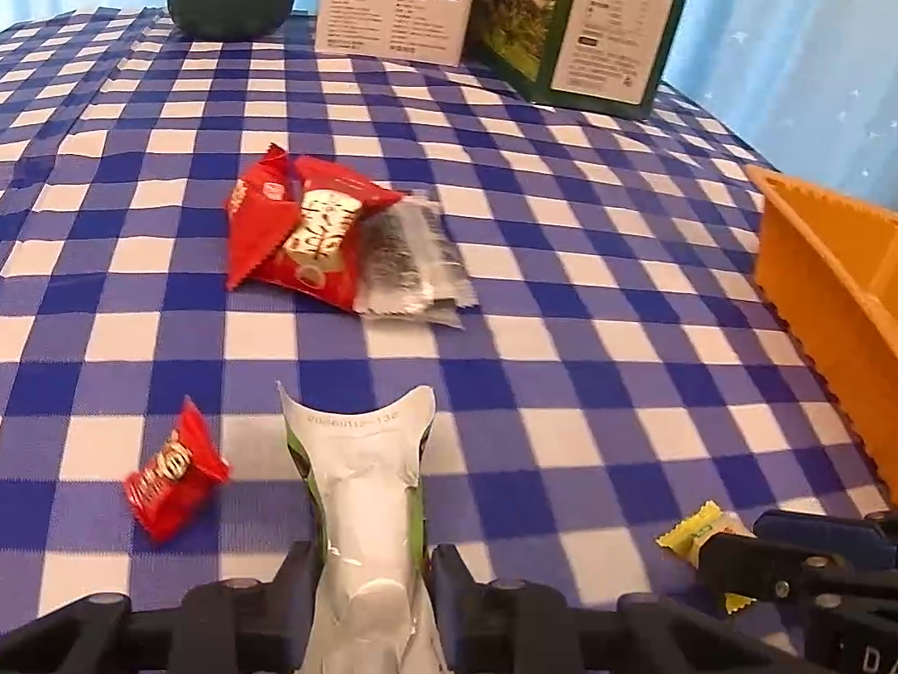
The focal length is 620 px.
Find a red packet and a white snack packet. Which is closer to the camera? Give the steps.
Red packet: at (184, 470), depth ≈ 17.2 cm
White snack packet: at (373, 624), depth ≈ 13.7 cm
Depths: 13.7 < 17.2
Answer: white snack packet
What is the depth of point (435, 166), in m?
0.354
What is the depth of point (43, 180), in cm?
29.8
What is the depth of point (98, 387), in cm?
21.5
